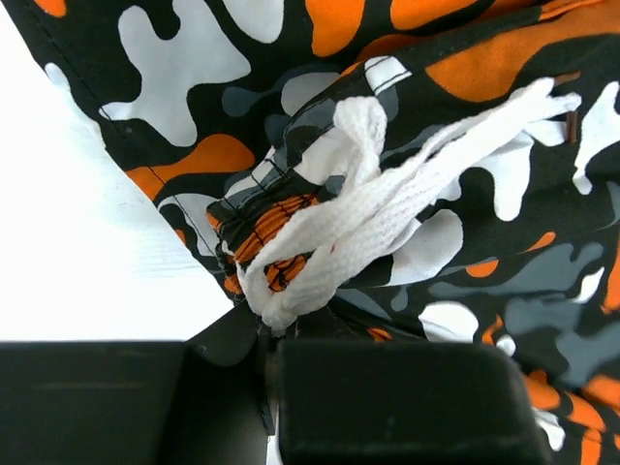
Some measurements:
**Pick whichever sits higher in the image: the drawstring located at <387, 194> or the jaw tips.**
The drawstring located at <387, 194>

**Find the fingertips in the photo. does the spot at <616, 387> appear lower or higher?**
Lower

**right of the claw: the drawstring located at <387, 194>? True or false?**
True

